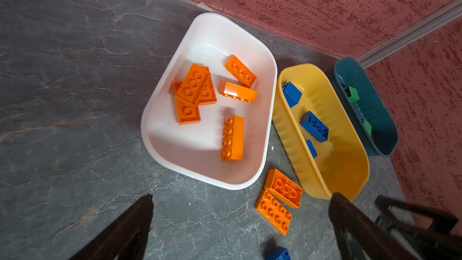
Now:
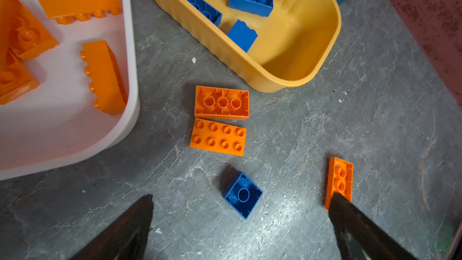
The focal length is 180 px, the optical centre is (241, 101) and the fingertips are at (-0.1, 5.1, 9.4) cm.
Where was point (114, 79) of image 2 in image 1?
[242, 143]
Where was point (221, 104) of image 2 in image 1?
[284, 189]
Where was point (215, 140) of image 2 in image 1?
[273, 213]
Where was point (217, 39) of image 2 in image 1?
[300, 145]
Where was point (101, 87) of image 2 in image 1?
[236, 145]
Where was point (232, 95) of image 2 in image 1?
[292, 186]
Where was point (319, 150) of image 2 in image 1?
out of view
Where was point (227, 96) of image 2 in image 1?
[289, 185]
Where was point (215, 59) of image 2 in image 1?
[284, 154]
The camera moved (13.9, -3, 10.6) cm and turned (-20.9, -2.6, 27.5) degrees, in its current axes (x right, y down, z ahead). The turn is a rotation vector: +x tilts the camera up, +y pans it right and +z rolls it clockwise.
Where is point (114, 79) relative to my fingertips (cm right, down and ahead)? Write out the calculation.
In image 1: (242, 143)
Lens distortion: small
Without the rotation = (242, 143) rotated by (20.9, 2.6, -27.5) degrees = (253, 72)
Disparity in x = 253 - 114 = 139 px
Pixels from centre = 253 - 241 = 12 px
Depth = (focal length × move right - pixels from centre × move ahead) / disparity = (180 × 13.9 - 12 × 10.6) / 139 = (2502 - 127.2) / 139 = 2374.8 / 139 = 17.1 cm
Right of the camera = (x - centre x) × depth / focal length = (114 - 241) × 17.1 / 180 = -12.1 cm
Down from the camera = (y - centre y) × depth / focal length = (79 - 101) × 17.1 / 180 = -2.1 cm
Offset = (right, down, depth) - fingertips = (-12.1, -2.1, 17.1) - (-0.1, 5.1, 9.4) = (-12.0, -7.2, 7.7) cm
Between the fingers? no
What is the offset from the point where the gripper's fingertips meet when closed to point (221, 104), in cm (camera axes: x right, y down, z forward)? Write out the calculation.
In image 1: (284, 189)
Lens distortion: small
Without the rotation = (284, 189) rotated by (20.9, 2.6, -27.5) degrees = (308, 91)
Disparity in x = 308 - 221 = 87 px
Pixels from centre = 308 - 241 = 67 px
Depth = (focal length × move right - pixels from centre × move ahead) / disparity = (180 × 13.9 - 67 × 10.6) / 87 = (2502 - 710.2) / 87 = 1791.8 / 87 = 20.6 cm
Right of the camera = (x - centre x) × depth / focal length = (221 - 241) × 20.6 / 180 = -2.3 cm
Down from the camera = (y - centre y) × depth / focal length = (104 - 101) × 20.6 / 180 = 0.3 cm
Offset = (right, down, depth) - fingertips = (-2.3, 0.3, 20.6) - (-0.1, 5.1, 9.4) = (-2.2, -4.8, 11.2) cm
Between the fingers? no
